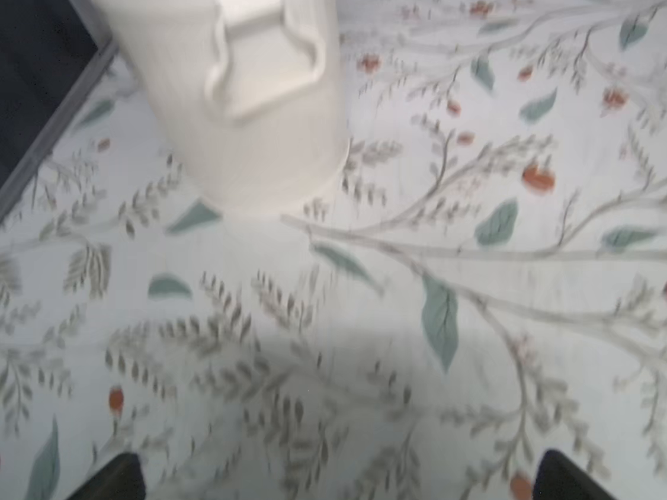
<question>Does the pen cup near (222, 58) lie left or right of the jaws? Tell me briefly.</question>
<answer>To reach the pen cup near (222, 58), the hand has to go left.</answer>
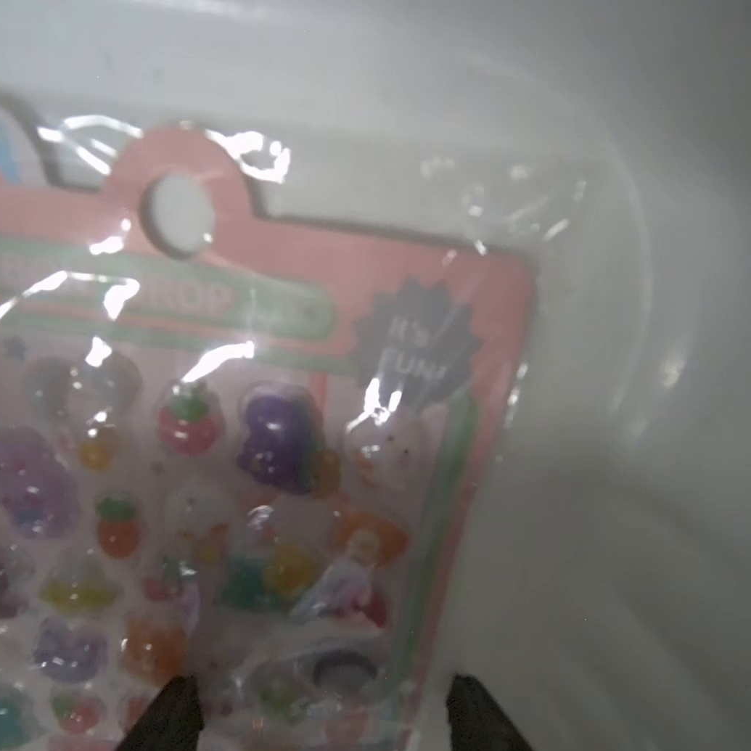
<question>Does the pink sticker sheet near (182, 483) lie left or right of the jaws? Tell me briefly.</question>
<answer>To reach the pink sticker sheet near (182, 483), the hand has to go left.</answer>
